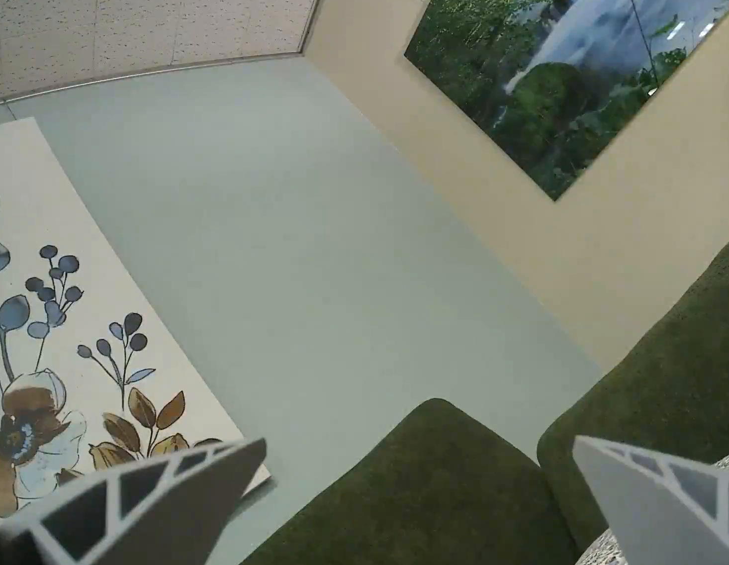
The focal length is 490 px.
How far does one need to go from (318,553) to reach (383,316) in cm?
86.7

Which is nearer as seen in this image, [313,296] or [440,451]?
[440,451]

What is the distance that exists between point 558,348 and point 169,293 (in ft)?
4.32

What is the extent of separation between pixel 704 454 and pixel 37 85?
1917 mm

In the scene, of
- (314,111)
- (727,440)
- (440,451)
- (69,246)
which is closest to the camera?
(727,440)

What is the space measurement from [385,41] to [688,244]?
132.4cm

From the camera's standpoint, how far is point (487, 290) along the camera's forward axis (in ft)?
5.70

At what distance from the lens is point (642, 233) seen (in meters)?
1.45

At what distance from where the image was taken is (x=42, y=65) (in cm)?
142.6

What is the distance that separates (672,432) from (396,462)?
0.45 m

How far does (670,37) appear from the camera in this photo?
1195 millimetres

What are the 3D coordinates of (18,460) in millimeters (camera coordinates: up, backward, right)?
(-336, -874, -679)

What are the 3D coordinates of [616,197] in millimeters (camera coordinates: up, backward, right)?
(281, -1475, 806)

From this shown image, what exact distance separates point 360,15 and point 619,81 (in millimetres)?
1053

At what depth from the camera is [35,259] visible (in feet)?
3.68

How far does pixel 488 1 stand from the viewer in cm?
151.5

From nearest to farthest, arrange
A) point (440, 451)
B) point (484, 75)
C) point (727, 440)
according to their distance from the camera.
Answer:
point (727, 440)
point (440, 451)
point (484, 75)

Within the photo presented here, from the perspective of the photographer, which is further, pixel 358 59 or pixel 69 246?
pixel 358 59

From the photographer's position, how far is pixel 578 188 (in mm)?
1552

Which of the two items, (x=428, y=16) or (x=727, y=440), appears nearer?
(x=727, y=440)

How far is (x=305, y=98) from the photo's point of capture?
1.98 m

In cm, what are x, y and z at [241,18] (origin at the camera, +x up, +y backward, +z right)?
(100.5, -182.8, -47.7)

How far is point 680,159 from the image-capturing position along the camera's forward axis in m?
1.30
